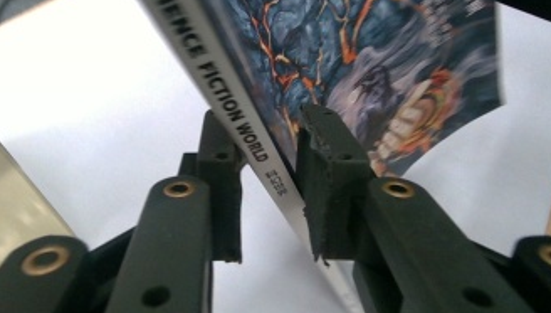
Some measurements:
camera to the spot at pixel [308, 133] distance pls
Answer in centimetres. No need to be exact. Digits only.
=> 10
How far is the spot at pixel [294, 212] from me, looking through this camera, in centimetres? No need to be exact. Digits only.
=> 13
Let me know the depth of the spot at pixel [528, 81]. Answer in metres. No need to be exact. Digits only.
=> 0.38
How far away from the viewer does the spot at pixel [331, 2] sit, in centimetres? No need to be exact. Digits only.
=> 15
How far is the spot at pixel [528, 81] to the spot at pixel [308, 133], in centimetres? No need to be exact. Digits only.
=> 37
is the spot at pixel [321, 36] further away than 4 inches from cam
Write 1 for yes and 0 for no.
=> 1
